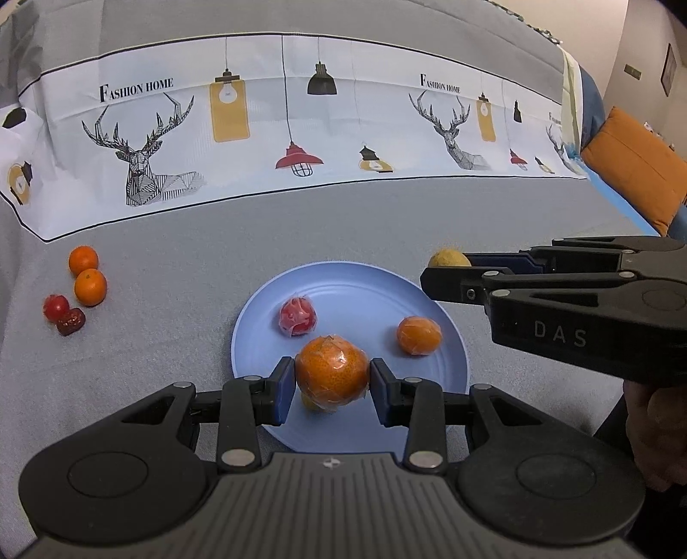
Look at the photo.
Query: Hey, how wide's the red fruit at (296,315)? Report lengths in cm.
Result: 3.2 cm
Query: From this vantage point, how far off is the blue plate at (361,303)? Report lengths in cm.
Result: 30.9 cm
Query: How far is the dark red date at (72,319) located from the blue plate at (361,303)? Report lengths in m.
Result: 0.287 m
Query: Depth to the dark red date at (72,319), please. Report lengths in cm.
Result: 22.7 cm
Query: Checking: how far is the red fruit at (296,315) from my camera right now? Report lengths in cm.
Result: 26.7 cm
